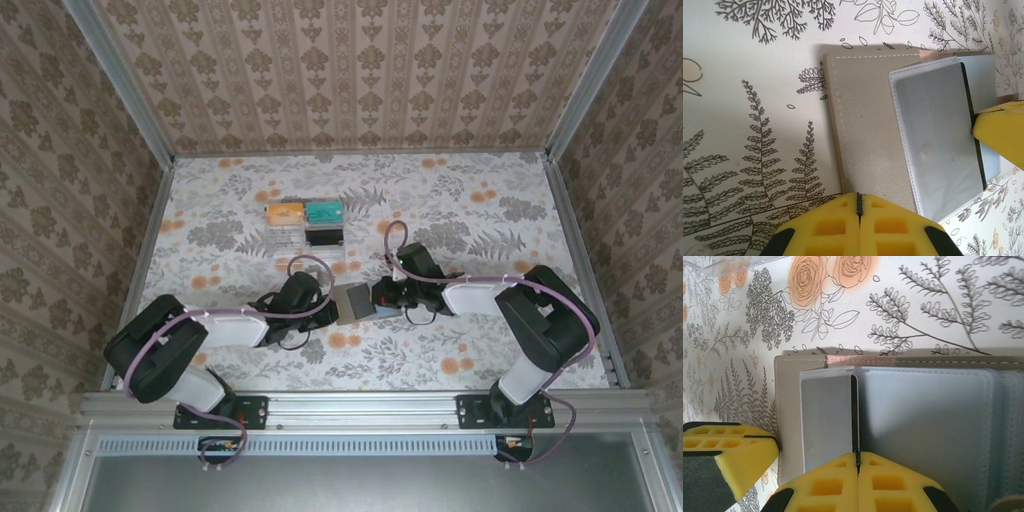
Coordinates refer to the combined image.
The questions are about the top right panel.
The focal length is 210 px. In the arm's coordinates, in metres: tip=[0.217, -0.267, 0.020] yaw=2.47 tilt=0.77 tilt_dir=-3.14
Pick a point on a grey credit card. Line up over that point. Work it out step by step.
Grey credit card: pixel (939, 138)
Spot straight below the gripper: (850, 200)
Error right in the picture ≈ 0.055 m
Error up in the picture ≈ 0.027 m
Picture right, in the arm's axes = (cos(yaw), sin(yaw)) = (cos(2.47), sin(2.47)) = (-0.783, 0.622)
Picture up, in the arm's axes = (-sin(yaw), cos(yaw)) = (-0.622, -0.783)
Move = error right * picture right + error up * picture up = 0.055 * (-0.783, 0.622) + 0.027 * (-0.622, -0.783) = (-0.060, 0.013) m
Goal = tip + move = (0.217, -0.267) + (-0.060, 0.013) = (0.157, -0.254) m
Length of the move = sqrt((-0.060)^2 + 0.013^2) = 0.061 m
Lined up before the move (within 0.02 m)? 0.061 >= 0.02, so no
